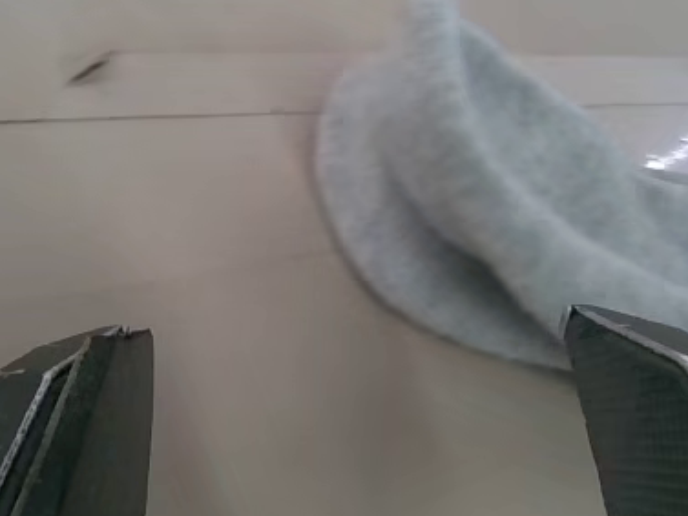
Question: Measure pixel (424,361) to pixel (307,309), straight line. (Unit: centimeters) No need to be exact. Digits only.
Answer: 3

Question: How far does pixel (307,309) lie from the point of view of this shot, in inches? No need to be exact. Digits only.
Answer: 6

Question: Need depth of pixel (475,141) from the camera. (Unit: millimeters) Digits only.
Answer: 157

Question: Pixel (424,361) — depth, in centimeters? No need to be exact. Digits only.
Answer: 15

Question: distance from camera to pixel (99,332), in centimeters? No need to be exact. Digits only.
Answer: 9

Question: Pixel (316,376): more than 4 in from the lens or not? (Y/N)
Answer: Y

